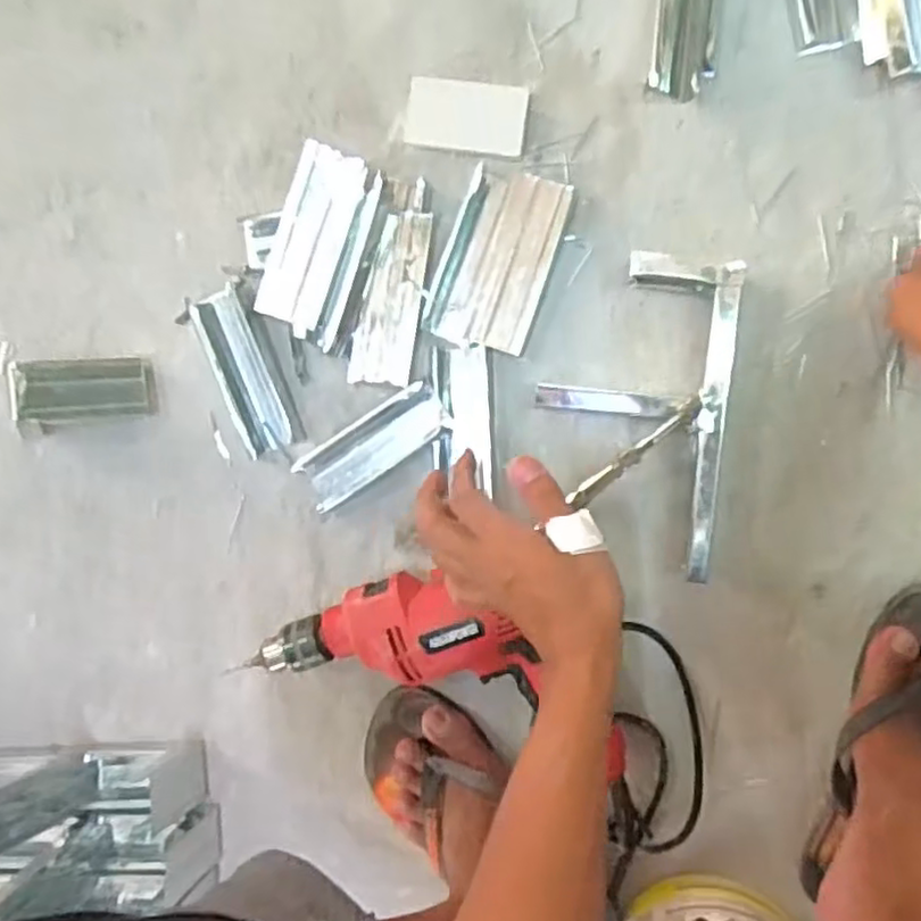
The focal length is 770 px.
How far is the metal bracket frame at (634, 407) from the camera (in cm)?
59.5
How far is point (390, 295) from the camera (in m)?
0.61
